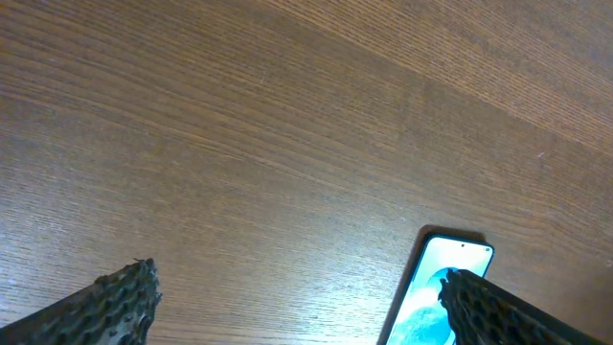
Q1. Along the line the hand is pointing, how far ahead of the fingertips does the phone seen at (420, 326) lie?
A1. Something like 134 mm.

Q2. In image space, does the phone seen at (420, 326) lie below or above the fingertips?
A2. In the picture, the phone seen at (420, 326) is below the fingertips.

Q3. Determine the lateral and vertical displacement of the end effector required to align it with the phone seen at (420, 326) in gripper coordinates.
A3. Go 110 mm right and 193 mm down.

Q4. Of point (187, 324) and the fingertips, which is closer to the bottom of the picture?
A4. Point (187, 324) is nearer the bottom of the picture than the fingertips.

